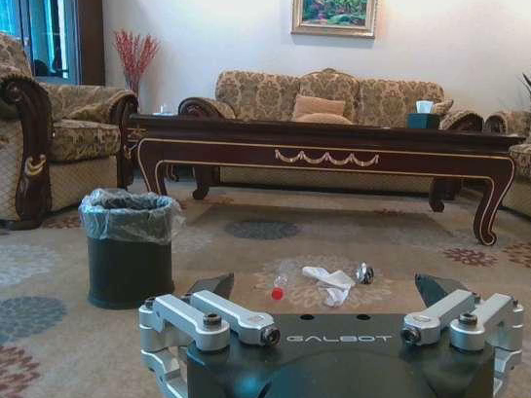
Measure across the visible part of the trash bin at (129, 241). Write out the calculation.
Actual size ≈ 32.2 cm
Edges: (126, 307), (132, 194)
Size in pixels = sqrt((132 - 126)^2 + (307 - 194)^2) = 113 px
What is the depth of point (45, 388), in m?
0.698
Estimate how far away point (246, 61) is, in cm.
370.2
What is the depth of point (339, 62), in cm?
369.6
